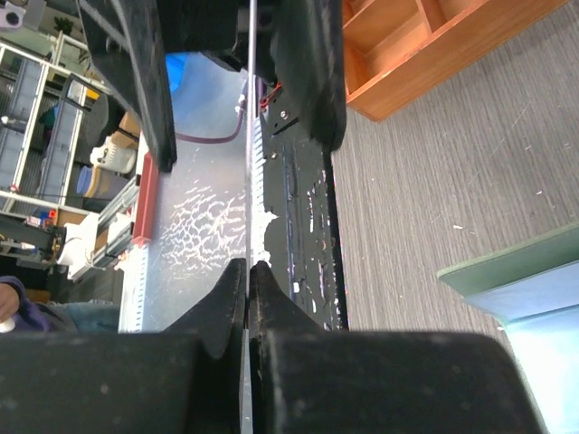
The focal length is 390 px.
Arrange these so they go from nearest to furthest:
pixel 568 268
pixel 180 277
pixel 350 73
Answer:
pixel 568 268 → pixel 350 73 → pixel 180 277

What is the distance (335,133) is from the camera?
4.68 inches

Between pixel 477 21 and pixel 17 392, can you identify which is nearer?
pixel 17 392

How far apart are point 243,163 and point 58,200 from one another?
3.445 metres

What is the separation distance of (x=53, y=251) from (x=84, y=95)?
8.767 feet

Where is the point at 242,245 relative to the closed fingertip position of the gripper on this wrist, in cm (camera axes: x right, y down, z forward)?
(-4.6, 1.8, 36.4)

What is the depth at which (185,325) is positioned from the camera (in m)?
0.083

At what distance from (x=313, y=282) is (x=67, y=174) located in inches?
146.22

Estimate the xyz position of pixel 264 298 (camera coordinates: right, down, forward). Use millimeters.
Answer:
(-7, 21, 101)

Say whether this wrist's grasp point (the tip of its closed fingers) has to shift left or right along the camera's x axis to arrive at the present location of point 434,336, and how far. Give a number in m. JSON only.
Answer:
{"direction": "right", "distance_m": 0.029}

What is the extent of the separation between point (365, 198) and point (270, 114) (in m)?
0.213

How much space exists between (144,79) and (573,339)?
26.6cm

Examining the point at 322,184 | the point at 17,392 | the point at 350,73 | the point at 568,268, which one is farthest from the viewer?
the point at 322,184

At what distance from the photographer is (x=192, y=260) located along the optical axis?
1.987 ft

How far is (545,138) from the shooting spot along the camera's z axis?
0.282 metres

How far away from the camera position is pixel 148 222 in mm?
754

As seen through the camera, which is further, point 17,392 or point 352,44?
point 352,44

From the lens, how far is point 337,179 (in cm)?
41.9

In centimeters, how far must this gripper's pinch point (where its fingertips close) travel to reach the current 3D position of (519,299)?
17.4

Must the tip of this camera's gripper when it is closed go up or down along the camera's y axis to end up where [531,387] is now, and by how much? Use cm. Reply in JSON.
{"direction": "down", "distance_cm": 8.2}

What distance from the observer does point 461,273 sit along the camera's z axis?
219 mm

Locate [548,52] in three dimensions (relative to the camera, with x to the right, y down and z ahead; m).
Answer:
(0.183, -0.116, 0.293)

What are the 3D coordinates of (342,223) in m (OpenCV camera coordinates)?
(0.052, 0.007, 0.399)

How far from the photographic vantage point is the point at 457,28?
303mm

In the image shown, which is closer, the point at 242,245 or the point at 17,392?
the point at 17,392

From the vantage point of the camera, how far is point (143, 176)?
0.802 meters

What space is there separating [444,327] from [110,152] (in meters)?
3.313
